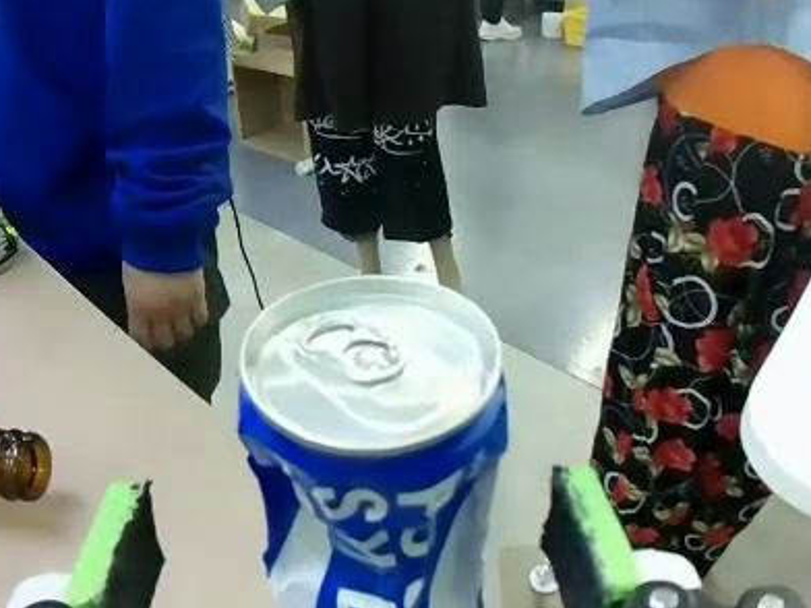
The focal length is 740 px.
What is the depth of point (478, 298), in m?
1.958
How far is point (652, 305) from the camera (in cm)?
69.5
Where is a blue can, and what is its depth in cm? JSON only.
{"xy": [375, 509], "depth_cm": 14.0}
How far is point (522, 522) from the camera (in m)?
1.330
